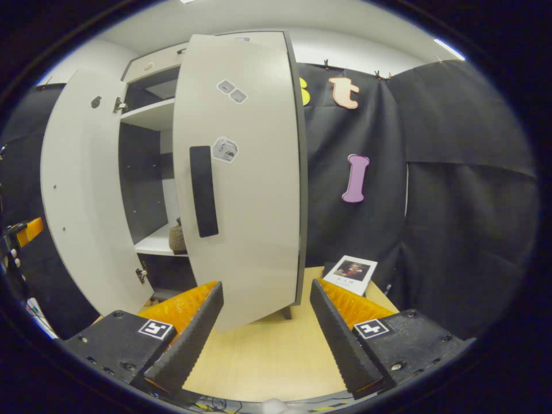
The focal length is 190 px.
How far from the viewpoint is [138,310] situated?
0.33 metres

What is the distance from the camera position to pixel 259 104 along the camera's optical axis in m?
0.31

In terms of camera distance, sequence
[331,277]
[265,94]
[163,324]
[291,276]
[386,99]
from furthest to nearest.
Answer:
1. [386,99]
2. [331,277]
3. [291,276]
4. [265,94]
5. [163,324]

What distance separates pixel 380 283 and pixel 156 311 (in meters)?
1.48

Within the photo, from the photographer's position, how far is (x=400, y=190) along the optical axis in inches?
39.06

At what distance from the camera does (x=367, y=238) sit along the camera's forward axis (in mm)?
1041

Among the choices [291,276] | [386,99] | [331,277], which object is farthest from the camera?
[386,99]

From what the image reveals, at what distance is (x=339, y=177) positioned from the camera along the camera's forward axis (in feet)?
3.18

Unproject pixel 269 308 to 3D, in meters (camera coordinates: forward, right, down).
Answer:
(0.427, -0.012, 0.315)

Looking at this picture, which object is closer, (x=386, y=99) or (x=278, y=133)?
(x=278, y=133)

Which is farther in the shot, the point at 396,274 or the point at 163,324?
the point at 396,274

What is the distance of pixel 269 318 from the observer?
1.719 ft

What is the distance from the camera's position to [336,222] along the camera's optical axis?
3.321 feet

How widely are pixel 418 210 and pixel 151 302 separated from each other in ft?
4.96

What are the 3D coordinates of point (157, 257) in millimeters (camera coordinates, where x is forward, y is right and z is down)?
(528, -420, 204)

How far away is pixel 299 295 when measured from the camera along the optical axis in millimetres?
481

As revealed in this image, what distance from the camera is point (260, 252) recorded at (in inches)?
15.02

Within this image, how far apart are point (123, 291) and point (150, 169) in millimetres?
473

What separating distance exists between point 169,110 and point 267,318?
2.673 feet

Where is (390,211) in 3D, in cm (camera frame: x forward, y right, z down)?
(101.5, 74.2, 3.1)

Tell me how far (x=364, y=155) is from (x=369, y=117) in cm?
30.9

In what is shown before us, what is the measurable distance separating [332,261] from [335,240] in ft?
0.53
